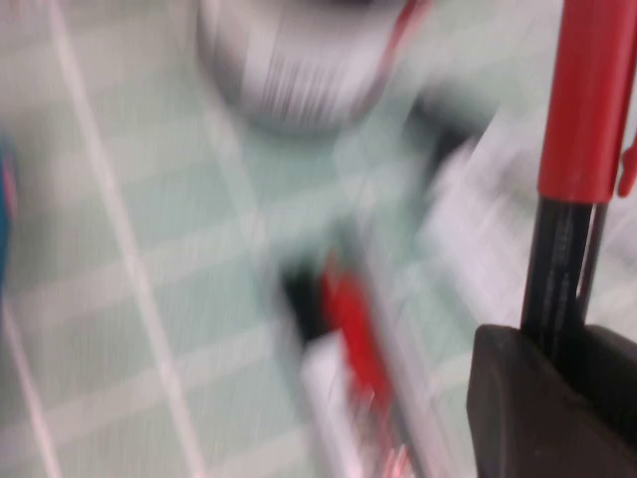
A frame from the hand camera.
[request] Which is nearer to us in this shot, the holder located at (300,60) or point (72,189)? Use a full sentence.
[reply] Of the two, the holder located at (300,60) and point (72,189), the one nearest the camera is the holder located at (300,60).
